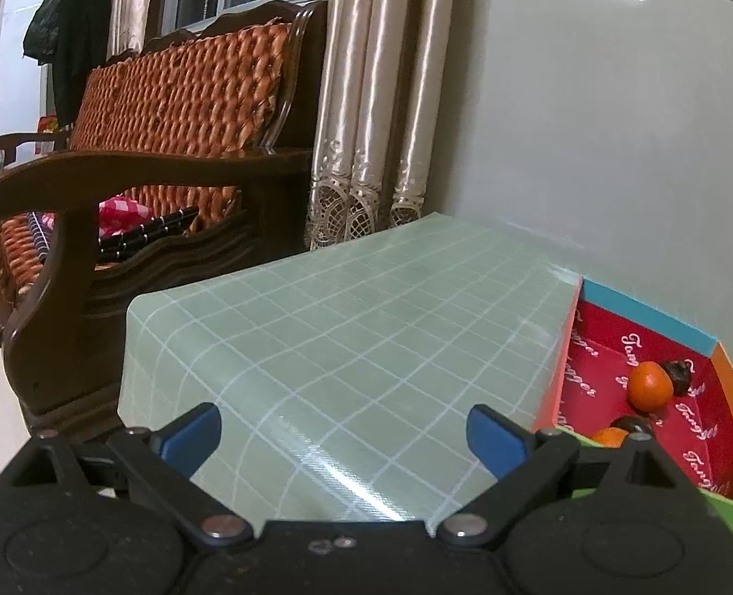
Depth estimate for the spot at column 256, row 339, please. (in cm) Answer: Roughly 29.0 centimeters from the viewpoint.
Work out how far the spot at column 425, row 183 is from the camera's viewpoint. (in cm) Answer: The depth is 68.8 centimeters.
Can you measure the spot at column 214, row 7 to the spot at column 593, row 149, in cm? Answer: My estimate is 135.0 centimeters.
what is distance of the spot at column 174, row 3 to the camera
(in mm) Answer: Around 1292 millimeters.
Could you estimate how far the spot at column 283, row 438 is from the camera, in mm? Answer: Maybe 217 millimeters.
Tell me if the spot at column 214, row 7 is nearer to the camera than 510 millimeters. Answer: No.
